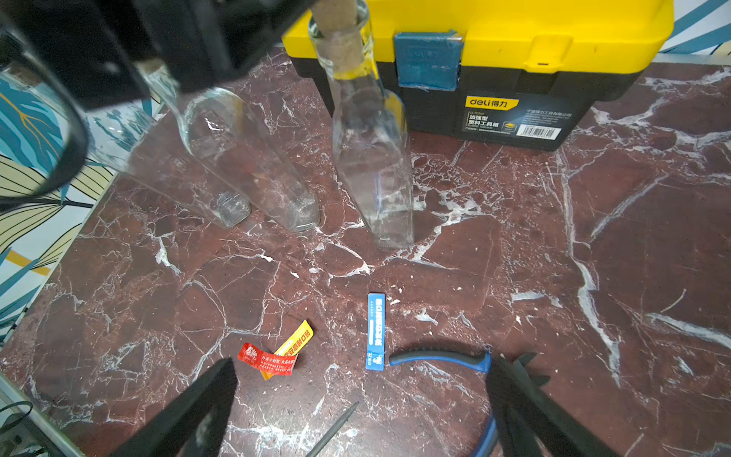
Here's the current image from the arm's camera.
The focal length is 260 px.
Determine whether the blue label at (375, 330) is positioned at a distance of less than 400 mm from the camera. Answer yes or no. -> yes
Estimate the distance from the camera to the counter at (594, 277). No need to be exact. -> 280 mm
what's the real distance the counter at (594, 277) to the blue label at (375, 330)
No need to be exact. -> 248 mm
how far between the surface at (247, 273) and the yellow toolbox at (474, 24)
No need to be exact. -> 388 mm
